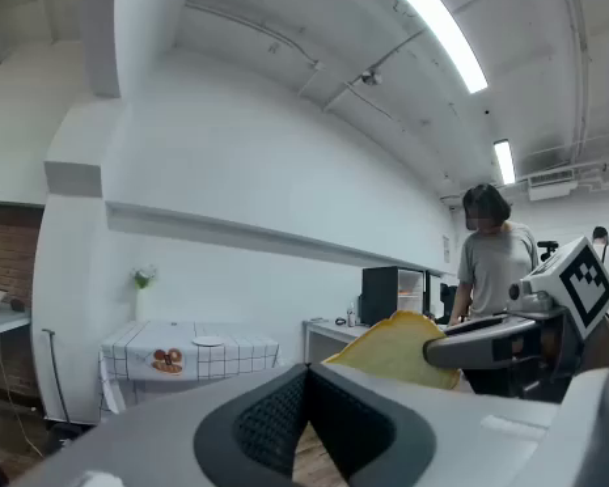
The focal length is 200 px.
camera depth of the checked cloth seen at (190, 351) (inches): 27.0
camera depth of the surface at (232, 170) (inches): 55.9
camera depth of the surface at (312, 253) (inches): 72.9
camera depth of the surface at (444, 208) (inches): 155.4
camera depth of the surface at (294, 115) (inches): 73.8
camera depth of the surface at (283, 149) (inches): 67.6
